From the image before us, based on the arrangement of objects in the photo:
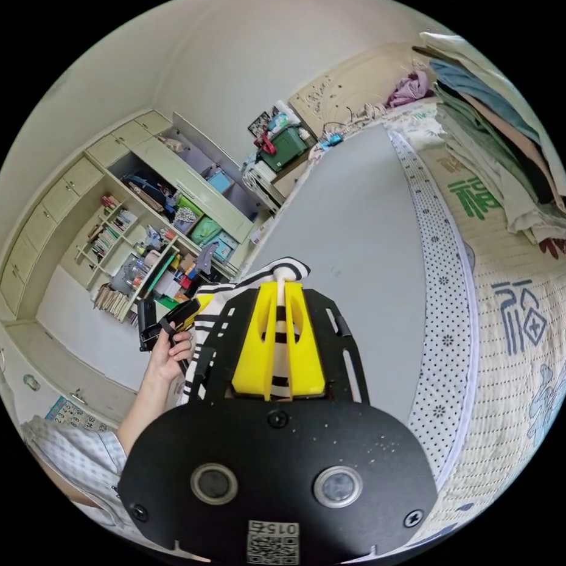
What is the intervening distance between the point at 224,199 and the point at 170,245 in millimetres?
1165

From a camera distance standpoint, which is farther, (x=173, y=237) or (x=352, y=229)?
(x=173, y=237)

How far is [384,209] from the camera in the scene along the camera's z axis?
0.30 meters

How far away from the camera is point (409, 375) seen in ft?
0.42

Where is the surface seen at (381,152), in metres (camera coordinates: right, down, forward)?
(0.369, -0.487, 0.473)

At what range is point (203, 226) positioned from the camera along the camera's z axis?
235.3cm

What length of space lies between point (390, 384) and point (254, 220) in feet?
10.31

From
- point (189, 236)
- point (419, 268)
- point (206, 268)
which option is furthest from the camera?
point (189, 236)

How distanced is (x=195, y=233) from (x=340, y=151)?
86.63 inches

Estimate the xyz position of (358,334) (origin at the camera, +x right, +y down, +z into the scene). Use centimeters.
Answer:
(9.5, 6.4, 19.8)

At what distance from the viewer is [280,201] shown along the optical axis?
2.14 metres

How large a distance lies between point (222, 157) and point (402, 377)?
3.20 meters

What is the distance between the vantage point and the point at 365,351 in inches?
7.04

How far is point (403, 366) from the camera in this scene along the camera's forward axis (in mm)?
139

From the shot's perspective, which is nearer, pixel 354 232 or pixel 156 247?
pixel 354 232

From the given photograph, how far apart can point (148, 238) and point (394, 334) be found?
3072 mm

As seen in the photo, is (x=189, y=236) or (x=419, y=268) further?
(x=189, y=236)

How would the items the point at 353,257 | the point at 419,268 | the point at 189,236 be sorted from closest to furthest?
the point at 419,268
the point at 353,257
the point at 189,236

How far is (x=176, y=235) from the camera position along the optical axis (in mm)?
2025

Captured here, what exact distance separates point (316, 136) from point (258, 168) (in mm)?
831

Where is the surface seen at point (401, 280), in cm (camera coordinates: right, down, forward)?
(15.8, -0.3, 19.8)

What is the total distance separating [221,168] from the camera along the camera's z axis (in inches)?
99.79

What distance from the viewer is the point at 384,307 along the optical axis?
196mm
